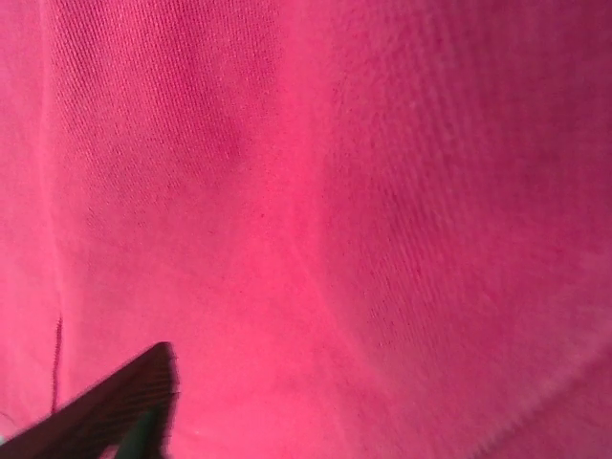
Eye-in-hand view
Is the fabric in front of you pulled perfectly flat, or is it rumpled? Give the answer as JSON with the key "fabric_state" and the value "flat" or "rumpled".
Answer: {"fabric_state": "rumpled"}
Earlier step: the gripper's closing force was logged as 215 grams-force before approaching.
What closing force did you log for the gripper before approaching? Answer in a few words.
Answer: 215 grams-force
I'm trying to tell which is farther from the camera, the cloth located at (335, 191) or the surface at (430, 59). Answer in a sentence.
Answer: I think the cloth located at (335, 191).
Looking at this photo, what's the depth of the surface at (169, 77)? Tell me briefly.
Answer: About 0.142 m.
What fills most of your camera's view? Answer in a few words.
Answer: Bright pink woven material
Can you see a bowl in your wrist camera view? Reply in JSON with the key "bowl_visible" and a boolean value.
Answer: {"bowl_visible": false}
